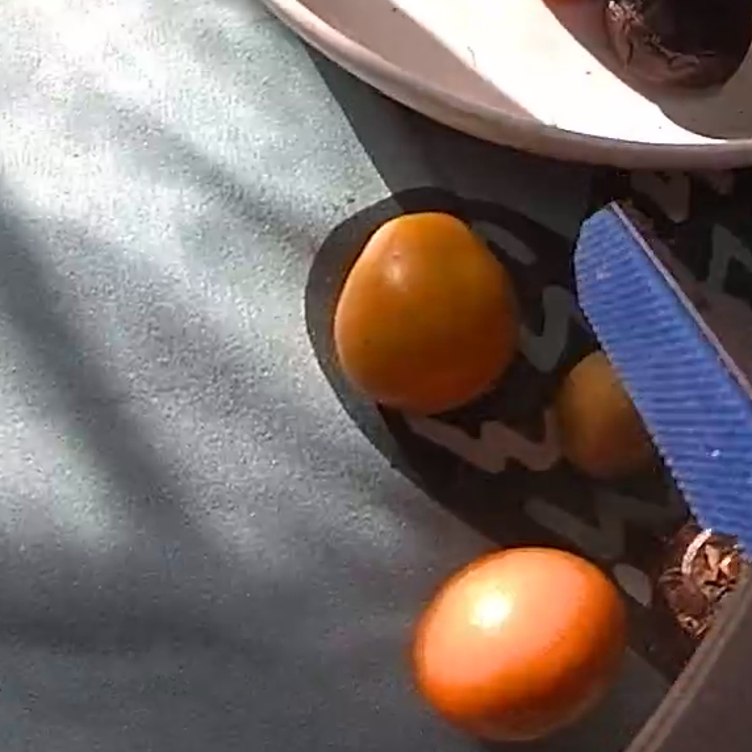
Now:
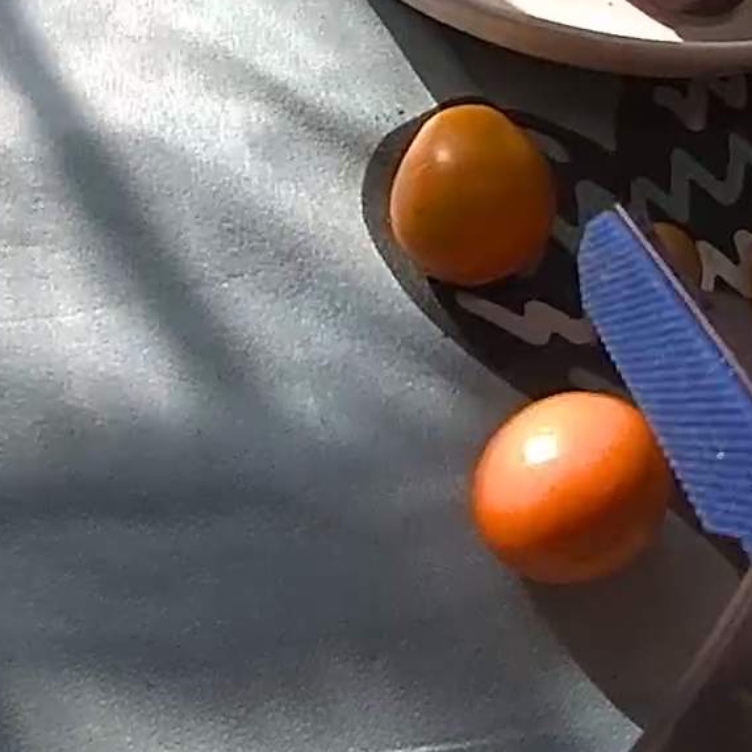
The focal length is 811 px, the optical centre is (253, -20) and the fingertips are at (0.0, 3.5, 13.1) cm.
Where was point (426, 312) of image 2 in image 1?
[372, 438]
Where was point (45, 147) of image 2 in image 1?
out of view
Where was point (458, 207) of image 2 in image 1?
[409, 338]
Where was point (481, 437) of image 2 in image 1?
[430, 579]
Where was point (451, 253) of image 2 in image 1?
[401, 383]
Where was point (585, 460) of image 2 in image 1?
[537, 635]
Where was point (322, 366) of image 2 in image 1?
[258, 492]
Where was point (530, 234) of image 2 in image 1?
[487, 364]
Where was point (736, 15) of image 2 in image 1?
[728, 87]
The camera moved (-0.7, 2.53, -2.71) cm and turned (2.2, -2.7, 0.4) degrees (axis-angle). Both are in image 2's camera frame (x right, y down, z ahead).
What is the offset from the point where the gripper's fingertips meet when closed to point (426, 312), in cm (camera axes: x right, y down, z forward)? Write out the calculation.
Same point in image 1: (372, 438)
Lens distortion: too large to triangulate
Depth by eye ≈ 17.1 cm
Right of the camera ≈ 3.9 cm
Down from the camera ≈ 7.6 cm
Offset = (right, down, depth) − fingertips = (3.9, 7.6, 17.1) − (0.0, 3.5, 13.1) = (3.9, 4.1, 4.0) cm
If I closed now, would that point be between the fingertips? no
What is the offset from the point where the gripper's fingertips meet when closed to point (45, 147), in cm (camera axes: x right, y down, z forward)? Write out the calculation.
Same point in image 1: out of view, so can't triangulate
Depth by eye ≈ 21.7 cm
Right of the camera ≈ -5.8 cm
Down from the camera ≈ 4.7 cm
Offset = (right, down, depth) − fingertips = (-5.8, 4.7, 21.7) − (0.0, 3.5, 13.1) = (-5.8, 1.2, 8.6) cm
If I closed now, would that point be between the fingertips? no
